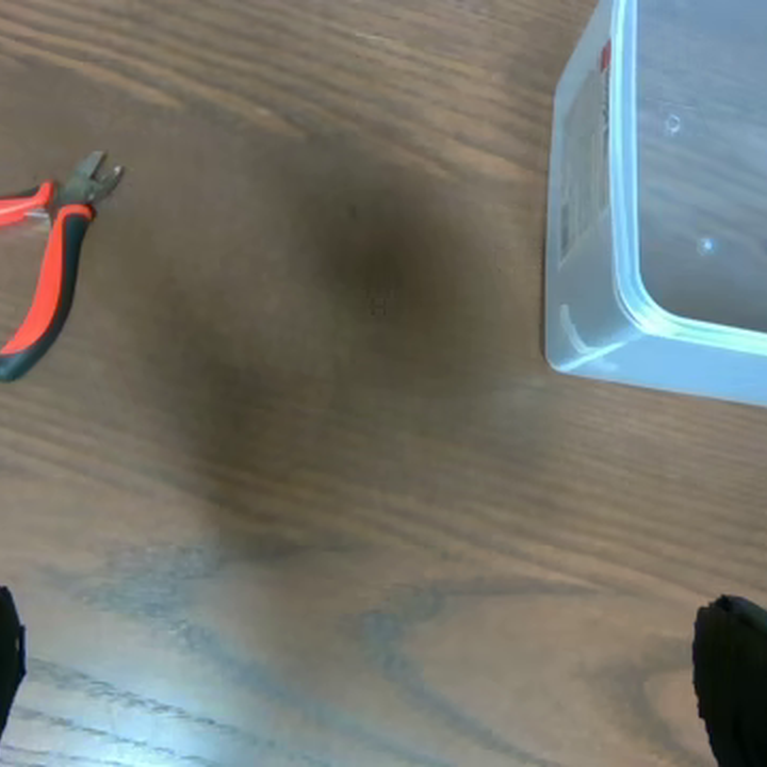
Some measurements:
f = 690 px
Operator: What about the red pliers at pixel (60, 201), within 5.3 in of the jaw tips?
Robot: No.
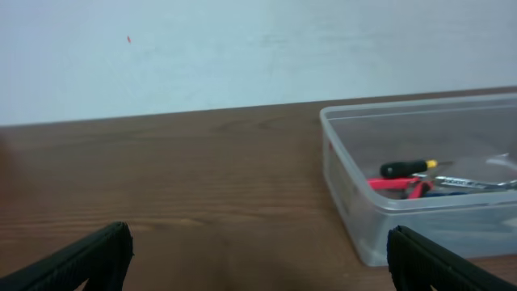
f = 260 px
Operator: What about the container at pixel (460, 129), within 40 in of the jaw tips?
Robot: Yes.
